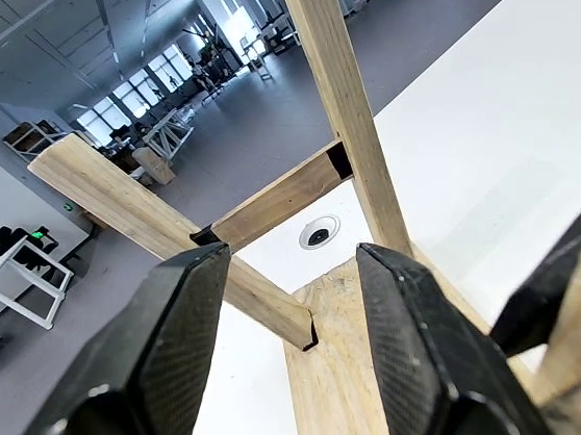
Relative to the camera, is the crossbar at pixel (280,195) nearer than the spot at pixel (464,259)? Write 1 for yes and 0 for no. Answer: 1
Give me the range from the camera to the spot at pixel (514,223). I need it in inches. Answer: 8.8 inches
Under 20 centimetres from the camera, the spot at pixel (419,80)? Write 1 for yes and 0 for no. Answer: 0
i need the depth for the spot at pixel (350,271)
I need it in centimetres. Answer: 26.9 centimetres
